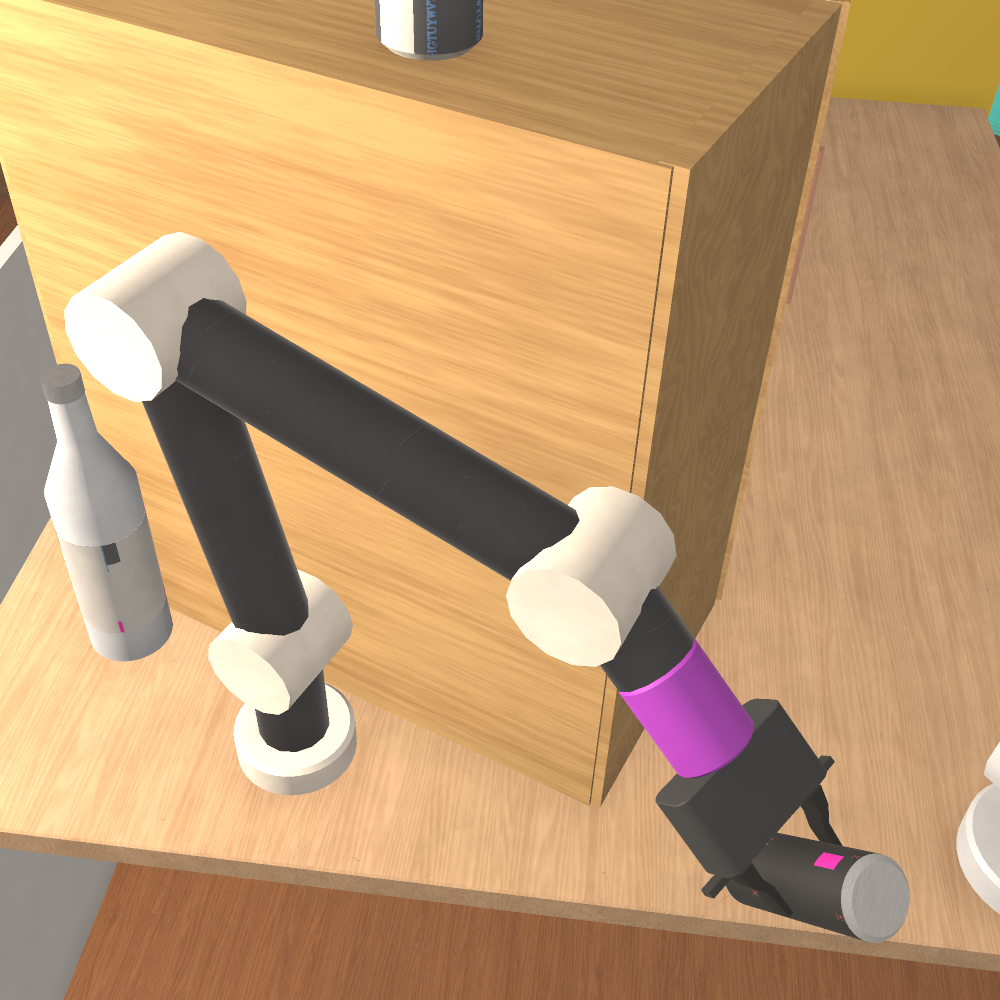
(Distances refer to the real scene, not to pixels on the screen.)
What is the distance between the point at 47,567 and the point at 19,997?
750 millimetres

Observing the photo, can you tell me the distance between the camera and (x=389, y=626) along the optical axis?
3.276 feet

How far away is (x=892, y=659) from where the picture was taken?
3.737ft

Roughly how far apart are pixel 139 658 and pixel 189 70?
22.70 inches

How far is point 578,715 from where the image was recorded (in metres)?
0.944

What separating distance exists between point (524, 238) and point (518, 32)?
5.82 inches

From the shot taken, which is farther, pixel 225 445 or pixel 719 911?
pixel 719 911

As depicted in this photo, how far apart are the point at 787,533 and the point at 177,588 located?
0.618m

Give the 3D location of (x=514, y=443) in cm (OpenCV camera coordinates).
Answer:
(1.0, -3.7, 79.6)

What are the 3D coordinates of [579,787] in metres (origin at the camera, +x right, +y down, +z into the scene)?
(0.066, 0.239, 1.004)

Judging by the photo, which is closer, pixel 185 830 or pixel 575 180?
pixel 575 180

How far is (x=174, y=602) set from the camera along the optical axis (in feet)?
3.788

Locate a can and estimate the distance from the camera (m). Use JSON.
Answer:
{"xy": [832, 887], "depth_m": 0.742}

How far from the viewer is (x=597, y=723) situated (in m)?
0.938

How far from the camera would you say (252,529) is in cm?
85.9

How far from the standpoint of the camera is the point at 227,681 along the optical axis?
949mm

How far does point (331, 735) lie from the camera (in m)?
1.019

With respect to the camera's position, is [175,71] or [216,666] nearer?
[175,71]
